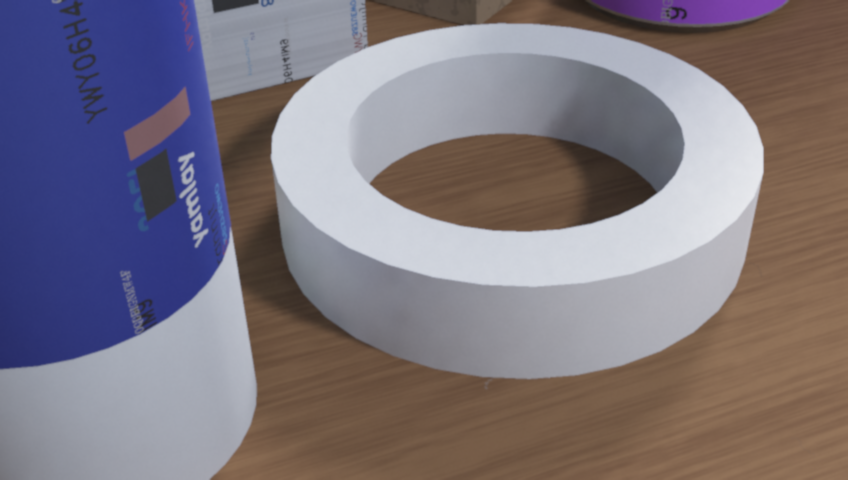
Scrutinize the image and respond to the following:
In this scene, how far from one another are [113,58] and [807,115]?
209mm

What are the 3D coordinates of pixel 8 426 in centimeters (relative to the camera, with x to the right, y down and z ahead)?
(-6.5, 2.9, 16.7)

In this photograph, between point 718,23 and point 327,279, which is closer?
point 327,279

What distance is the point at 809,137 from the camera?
0.280 m

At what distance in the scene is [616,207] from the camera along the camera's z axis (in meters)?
0.257

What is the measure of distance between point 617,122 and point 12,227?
165 millimetres

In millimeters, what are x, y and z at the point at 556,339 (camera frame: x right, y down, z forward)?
(26, 19, 205)

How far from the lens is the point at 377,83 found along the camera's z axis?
0.259 meters

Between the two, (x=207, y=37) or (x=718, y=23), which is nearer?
(x=207, y=37)

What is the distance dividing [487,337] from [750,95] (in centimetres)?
13.6

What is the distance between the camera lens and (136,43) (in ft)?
0.468

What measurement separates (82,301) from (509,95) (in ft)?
0.491

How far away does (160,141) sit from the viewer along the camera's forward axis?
0.501 ft

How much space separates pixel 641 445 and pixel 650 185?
0.283 ft

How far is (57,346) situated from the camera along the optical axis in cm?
15.8

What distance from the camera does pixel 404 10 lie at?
1.137ft

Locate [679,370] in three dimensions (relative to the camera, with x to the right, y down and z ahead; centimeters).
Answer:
(5.1, 2.6, 21.2)

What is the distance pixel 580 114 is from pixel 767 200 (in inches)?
2.03

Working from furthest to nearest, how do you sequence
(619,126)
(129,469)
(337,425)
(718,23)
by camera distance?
(718,23)
(619,126)
(337,425)
(129,469)

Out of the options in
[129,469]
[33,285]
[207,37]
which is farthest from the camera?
[207,37]

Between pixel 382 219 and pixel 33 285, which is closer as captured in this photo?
pixel 33 285

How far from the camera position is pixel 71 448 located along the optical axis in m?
0.171

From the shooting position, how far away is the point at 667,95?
251 millimetres
